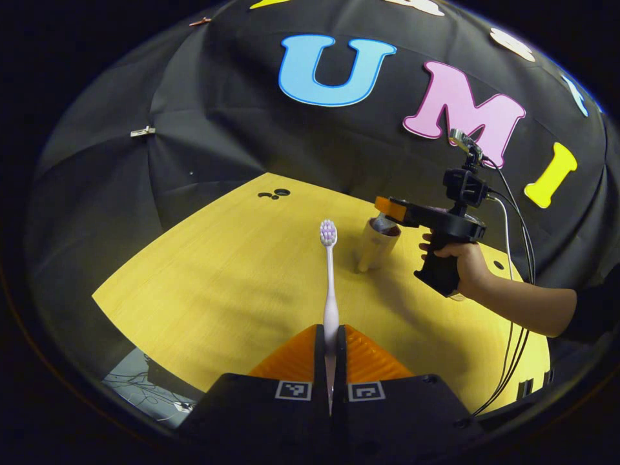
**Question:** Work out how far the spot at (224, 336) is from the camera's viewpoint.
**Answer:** 24.0 cm, roughly.

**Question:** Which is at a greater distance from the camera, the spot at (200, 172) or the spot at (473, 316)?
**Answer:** Looks like the spot at (200, 172).

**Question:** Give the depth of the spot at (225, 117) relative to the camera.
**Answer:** Its depth is about 56.2 cm.

